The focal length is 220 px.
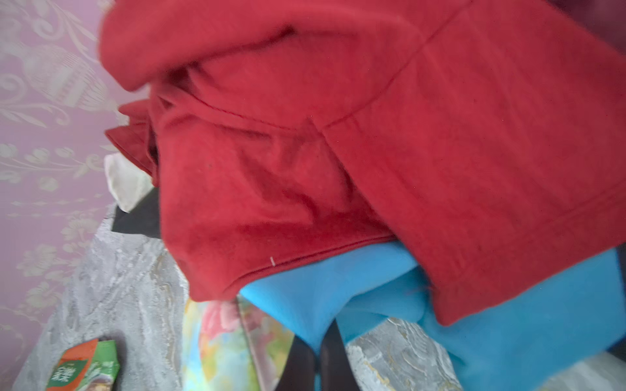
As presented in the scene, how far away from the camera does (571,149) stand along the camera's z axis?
11.5cm

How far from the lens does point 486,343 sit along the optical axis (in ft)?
0.420

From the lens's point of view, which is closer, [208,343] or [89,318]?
[208,343]

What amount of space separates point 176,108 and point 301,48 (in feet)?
0.285

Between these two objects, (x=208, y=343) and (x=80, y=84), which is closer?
(x=208, y=343)

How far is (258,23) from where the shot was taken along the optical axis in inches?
3.82

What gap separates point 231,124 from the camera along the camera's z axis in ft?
0.399

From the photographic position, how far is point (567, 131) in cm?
11.6

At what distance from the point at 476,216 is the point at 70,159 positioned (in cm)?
58.1

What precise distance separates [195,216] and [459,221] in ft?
0.507

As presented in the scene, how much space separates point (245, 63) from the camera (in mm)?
110

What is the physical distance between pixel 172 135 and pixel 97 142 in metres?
0.414

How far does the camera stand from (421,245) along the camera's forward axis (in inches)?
4.72

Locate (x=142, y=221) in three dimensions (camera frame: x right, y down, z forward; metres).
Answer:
(-0.199, 0.034, 0.253)

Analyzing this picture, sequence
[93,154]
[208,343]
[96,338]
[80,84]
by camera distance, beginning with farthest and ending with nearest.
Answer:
[93,154], [80,84], [96,338], [208,343]

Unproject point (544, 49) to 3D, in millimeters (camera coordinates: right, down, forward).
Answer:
(125, -72, 119)

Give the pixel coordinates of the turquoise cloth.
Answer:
[338,294]

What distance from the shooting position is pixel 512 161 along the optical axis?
0.116 meters
